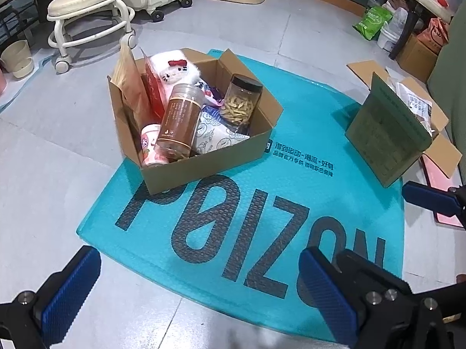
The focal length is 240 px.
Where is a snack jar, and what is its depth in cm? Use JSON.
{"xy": [243, 103], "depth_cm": 39.5}
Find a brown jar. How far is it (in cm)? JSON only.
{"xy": [179, 121], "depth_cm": 35.9}
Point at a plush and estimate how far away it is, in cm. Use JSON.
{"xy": [176, 69], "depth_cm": 42.9}
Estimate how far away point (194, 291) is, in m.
0.34
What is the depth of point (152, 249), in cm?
37.6
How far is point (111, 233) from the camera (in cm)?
38.8
